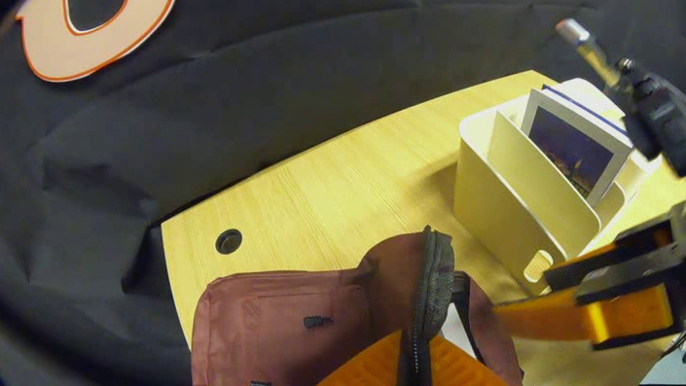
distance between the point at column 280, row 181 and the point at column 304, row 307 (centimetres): 33.8
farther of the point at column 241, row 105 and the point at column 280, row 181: point at column 280, row 181
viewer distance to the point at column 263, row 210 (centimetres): 58.3
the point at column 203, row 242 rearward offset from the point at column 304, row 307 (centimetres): 20.0
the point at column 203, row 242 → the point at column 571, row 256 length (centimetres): 64.4
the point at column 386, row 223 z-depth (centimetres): 51.6
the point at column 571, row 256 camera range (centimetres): 36.8
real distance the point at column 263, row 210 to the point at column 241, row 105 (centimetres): 22.5
